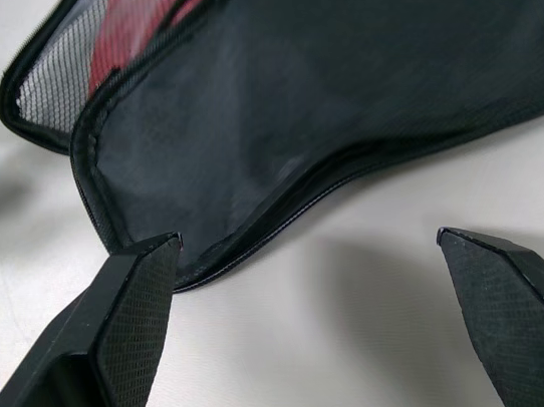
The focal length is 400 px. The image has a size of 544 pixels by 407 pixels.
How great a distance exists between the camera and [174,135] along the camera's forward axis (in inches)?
7.14

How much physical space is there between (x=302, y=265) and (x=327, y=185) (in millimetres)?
28

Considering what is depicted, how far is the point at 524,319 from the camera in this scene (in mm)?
70

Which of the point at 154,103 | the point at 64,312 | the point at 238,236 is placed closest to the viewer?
the point at 64,312

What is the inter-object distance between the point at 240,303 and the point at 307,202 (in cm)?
4.2

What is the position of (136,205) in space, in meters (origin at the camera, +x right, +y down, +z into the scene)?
(-0.060, 0.001, 0.174)

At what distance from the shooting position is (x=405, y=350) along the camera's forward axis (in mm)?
106

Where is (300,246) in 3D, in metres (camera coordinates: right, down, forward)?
(0.010, 0.015, 0.136)

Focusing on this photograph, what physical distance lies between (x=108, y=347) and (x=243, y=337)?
2.82 inches

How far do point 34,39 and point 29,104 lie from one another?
4.6 centimetres

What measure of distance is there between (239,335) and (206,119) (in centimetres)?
9.5

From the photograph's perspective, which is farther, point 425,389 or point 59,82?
point 59,82

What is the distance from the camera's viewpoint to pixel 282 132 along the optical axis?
0.15 meters

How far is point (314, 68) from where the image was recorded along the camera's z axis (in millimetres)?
157

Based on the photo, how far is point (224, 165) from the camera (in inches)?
6.30

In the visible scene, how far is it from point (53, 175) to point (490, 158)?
218mm

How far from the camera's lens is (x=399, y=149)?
0.13 metres

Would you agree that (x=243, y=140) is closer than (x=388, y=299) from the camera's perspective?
No

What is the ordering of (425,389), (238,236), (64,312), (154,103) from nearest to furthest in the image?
(64,312) → (425,389) → (238,236) → (154,103)

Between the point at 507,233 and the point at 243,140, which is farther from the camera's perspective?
the point at 243,140

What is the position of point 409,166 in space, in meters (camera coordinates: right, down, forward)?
(0.045, -0.012, 0.131)

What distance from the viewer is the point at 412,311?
110mm

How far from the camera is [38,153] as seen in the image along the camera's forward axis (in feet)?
0.79
